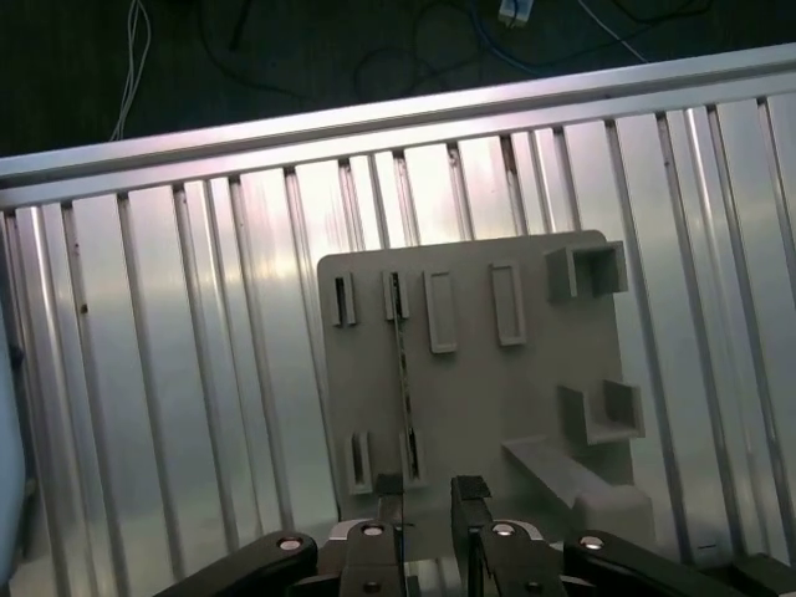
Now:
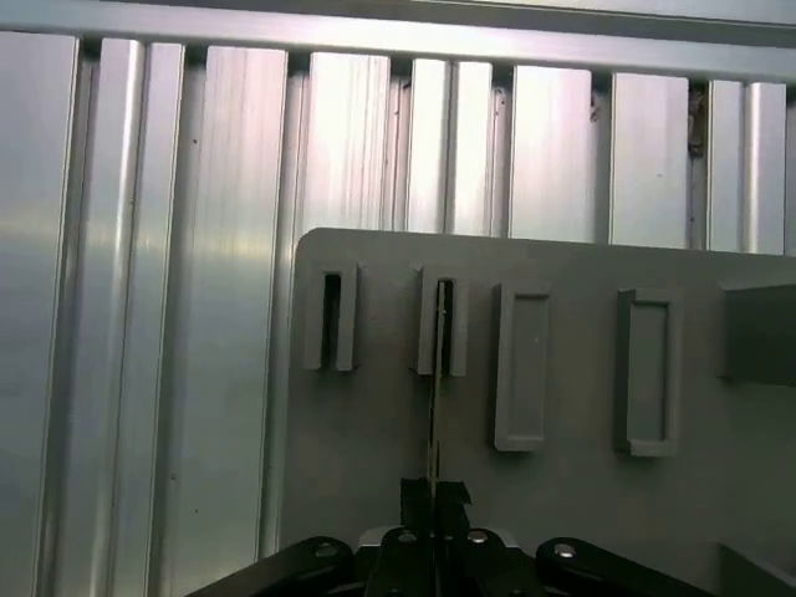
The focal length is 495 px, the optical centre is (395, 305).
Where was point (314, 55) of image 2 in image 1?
[296, 167]
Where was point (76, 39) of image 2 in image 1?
[169, 186]
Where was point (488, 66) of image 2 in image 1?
[389, 152]
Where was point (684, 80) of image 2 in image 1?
[497, 137]
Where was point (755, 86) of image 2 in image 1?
[536, 132]
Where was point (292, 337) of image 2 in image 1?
[317, 316]
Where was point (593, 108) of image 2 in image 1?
[453, 160]
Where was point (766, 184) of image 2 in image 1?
[551, 183]
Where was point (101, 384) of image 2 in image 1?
[222, 361]
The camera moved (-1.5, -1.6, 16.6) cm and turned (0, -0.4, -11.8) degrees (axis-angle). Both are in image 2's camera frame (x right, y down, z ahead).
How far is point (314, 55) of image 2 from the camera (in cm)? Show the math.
Match in image 1: (296, 167)
Lens distortion: small
With the camera's turn undone = (296, 167) rotated by (0, 0.4, 11.8) degrees = (330, 150)
Disparity in y = 150 - 55 = 95 px
Pixels from centre = 150 - 305 = -155 px
Depth = (focal length * move down - pixels from centre * move ahead) / disparity = (495 * (-1.6) - (-155) * 16.6) / 95 = (-792 - (-2573)) / 95 = 1781 / 95 = 18.7 cm
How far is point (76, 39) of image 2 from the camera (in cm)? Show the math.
Match in image 1: (169, 186)
Lens distortion: small
With the camera's turn undone = (169, 186) rotated by (0, 0.4, 11.8) degrees = (202, 143)
Disparity in x = 202 - 76 = 126 px
Pixels from centre = 202 - 395 = -193 px
Depth = (focal length * move right - pixels from centre * move ahead) / disparity = (495 * (-1.5) - (-193) * 16.6) / 126 = (-742.5 - (-3203.8)) / 126 = 2461.3 / 126 = 19.5 cm
